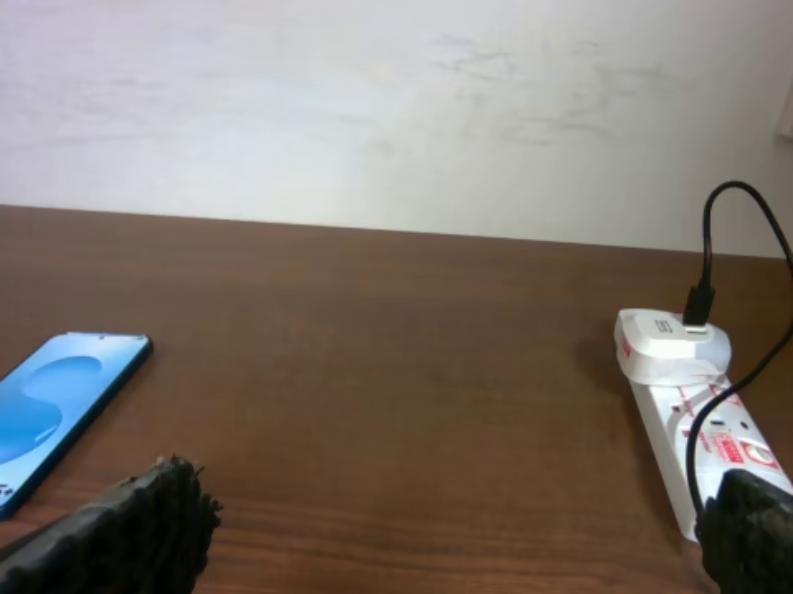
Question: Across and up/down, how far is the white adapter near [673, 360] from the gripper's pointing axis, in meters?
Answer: 0.136 meters right, 0.112 meters down

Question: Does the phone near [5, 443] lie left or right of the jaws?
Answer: Left

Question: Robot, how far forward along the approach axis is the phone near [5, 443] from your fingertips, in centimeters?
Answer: 16.4 centimeters

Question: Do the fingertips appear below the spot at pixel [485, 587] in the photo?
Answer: No

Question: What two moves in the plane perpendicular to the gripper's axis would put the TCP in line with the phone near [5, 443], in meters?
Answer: 0.259 meters left, 0.130 meters down

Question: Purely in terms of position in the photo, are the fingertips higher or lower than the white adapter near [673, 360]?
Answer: Lower

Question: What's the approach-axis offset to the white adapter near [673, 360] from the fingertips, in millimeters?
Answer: 228 millimeters

